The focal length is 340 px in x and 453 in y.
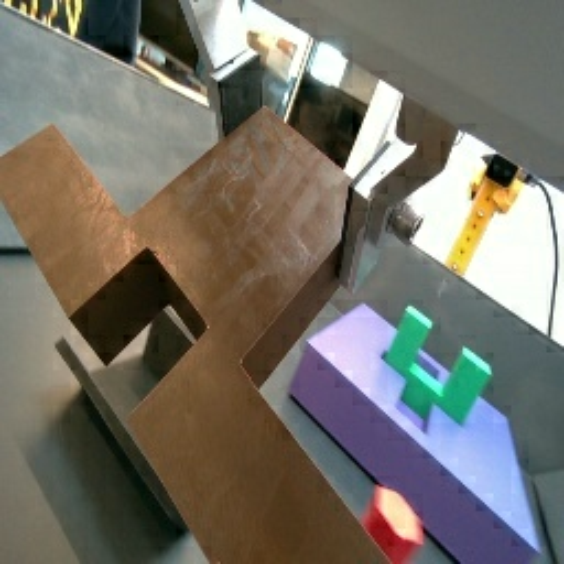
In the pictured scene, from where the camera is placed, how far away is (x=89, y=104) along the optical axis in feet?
1.40

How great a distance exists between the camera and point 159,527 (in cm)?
21.1

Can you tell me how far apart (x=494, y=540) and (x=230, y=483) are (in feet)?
1.01

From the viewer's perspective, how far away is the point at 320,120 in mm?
2560

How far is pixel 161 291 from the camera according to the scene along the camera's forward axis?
0.14 meters

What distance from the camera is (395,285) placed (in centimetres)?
61.8

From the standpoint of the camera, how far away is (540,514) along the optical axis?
0.45 m

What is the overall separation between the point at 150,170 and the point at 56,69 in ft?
0.45

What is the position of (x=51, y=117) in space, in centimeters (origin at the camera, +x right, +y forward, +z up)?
(-25.2, 38.3, 13.8)

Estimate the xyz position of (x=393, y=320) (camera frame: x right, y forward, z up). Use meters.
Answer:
(0.210, 0.615, -0.052)

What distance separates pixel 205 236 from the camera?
12.2 cm

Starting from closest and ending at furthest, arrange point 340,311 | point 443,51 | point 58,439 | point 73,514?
point 443,51, point 73,514, point 58,439, point 340,311

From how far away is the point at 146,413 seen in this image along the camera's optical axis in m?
0.10

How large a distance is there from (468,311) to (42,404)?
585mm

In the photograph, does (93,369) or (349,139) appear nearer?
(93,369)

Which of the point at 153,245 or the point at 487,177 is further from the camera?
the point at 487,177

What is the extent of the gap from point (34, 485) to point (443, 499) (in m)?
0.32

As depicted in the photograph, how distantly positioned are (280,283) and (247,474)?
0.04m

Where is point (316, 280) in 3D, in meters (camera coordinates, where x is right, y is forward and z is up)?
(0.014, 0.119, 0.000)

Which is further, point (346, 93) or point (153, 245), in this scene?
point (346, 93)

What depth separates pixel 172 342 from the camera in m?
0.28

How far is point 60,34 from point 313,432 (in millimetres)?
459

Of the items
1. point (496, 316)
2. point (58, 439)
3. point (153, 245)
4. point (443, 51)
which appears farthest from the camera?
point (496, 316)
